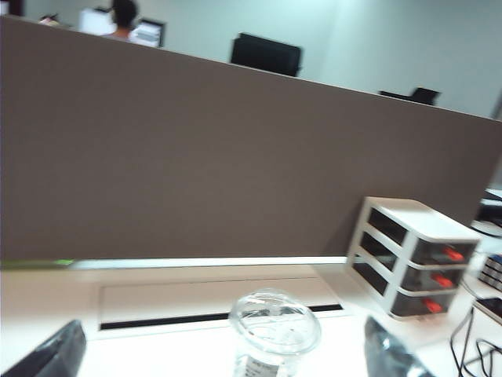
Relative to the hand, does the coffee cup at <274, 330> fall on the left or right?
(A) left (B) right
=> (B)
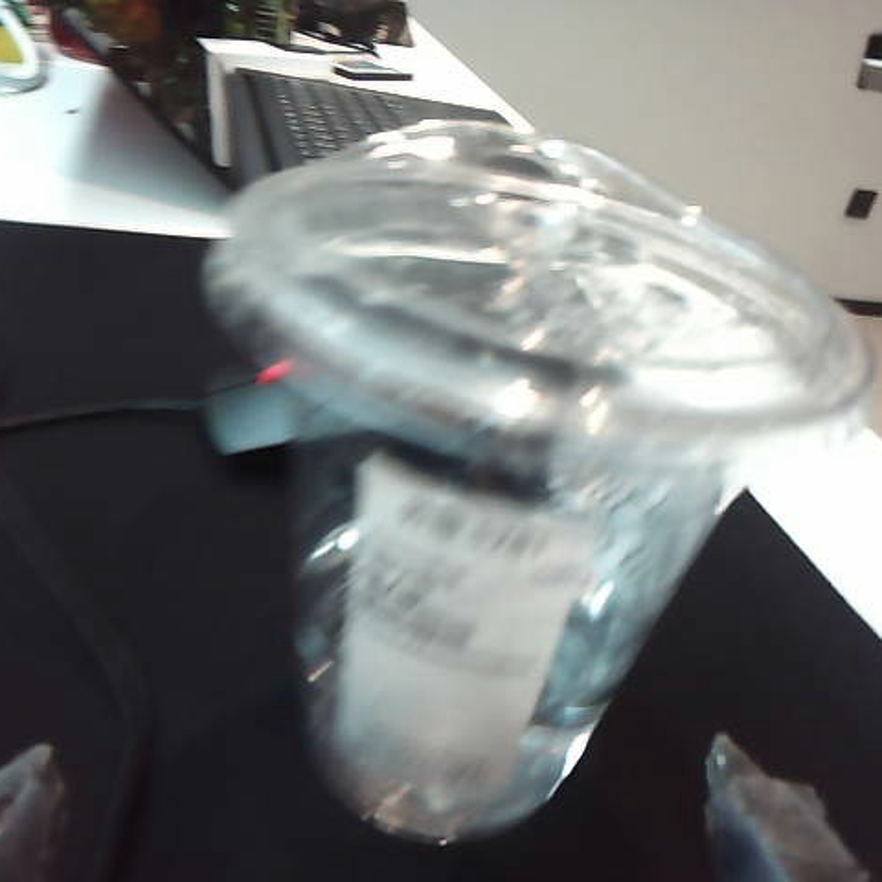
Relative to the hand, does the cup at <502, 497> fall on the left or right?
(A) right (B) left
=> (A)
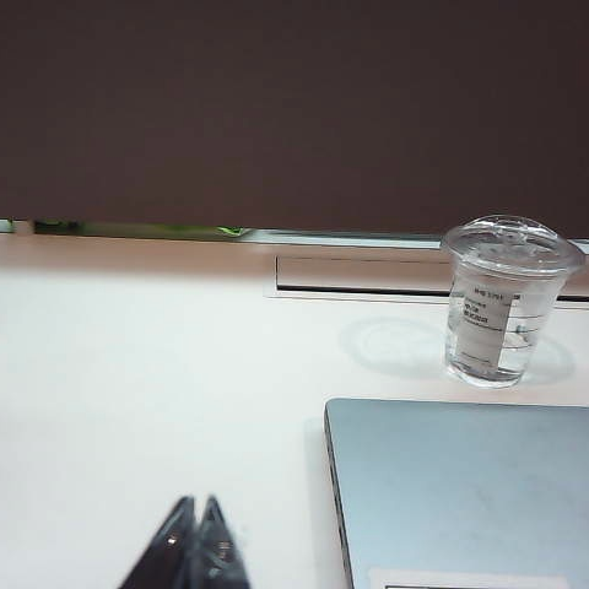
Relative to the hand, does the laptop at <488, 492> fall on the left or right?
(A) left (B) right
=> (B)
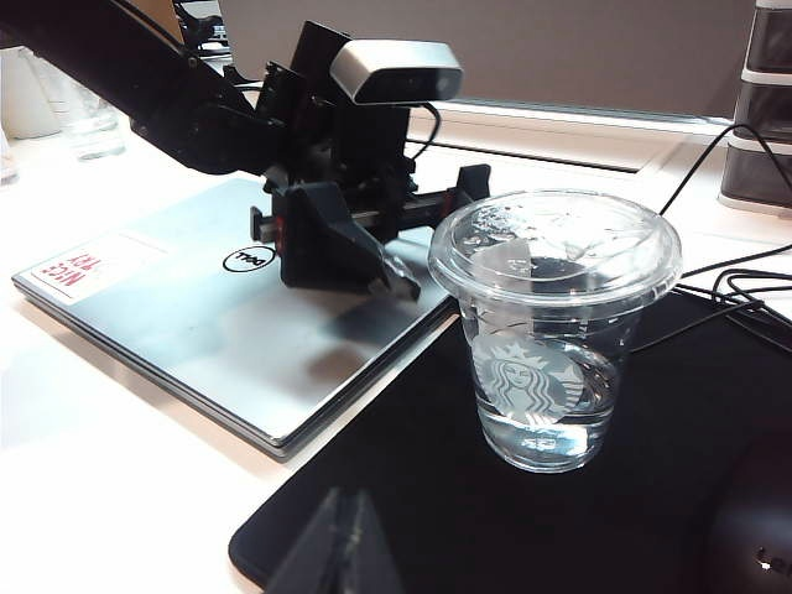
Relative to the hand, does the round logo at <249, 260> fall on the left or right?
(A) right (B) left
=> (B)
